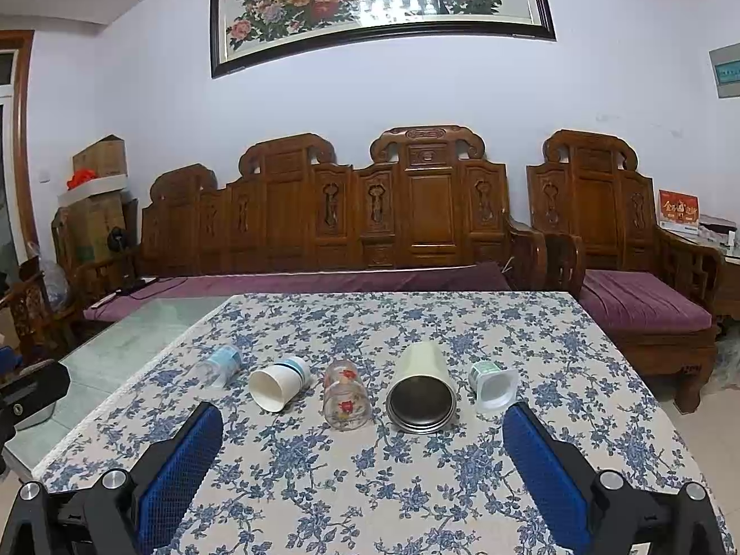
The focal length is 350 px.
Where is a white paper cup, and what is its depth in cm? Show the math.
Position in the image: (275, 383)
Opposite edges: (272, 364), (289, 401)
Size in the image = sqrt((289 - 272)^2 + (401 - 364)^2) = 41 px
Actual size: about 6.1 cm
Distance = focal length * actual size / size in the image = 350 * 6.1 / 41 = 52.1 cm
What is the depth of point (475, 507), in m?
0.32
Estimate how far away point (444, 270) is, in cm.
142.0
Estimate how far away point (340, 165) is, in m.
1.55
